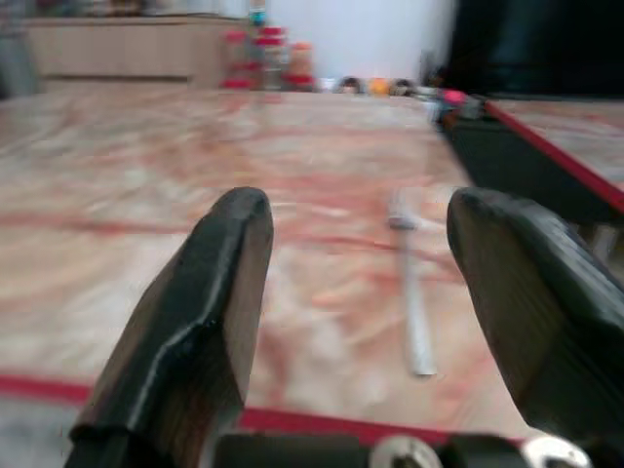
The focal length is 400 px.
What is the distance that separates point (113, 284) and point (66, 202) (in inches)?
6.79

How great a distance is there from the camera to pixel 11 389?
17.8cm

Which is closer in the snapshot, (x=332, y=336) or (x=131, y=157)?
(x=332, y=336)

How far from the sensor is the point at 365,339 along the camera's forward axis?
0.684ft

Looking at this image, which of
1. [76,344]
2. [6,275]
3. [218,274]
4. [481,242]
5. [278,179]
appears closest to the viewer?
[218,274]

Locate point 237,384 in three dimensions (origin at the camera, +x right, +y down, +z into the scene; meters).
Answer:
(-0.012, 0.026, 0.065)

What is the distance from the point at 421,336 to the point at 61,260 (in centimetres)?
24.7

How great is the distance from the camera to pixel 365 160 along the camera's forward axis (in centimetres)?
50.6

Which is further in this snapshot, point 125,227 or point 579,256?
point 125,227

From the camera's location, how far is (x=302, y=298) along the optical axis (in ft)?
0.787

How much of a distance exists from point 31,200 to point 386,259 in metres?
0.338

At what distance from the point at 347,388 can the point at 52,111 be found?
2.914 ft

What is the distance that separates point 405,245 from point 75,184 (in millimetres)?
345

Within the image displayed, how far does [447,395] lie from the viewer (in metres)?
0.175

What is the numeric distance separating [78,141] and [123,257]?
0.377m

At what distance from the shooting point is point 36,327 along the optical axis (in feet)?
0.695

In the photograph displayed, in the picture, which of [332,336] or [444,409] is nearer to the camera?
[444,409]

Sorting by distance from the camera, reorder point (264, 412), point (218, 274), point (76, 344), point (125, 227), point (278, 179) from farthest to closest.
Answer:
point (278, 179)
point (125, 227)
point (76, 344)
point (264, 412)
point (218, 274)

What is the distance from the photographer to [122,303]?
9.14 inches

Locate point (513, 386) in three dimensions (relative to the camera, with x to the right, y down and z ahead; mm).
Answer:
(38, 30, 73)

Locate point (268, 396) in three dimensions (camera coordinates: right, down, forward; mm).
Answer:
(-19, 75, 173)

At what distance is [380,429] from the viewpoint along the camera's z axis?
15.8 cm

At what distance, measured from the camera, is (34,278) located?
0.254 metres
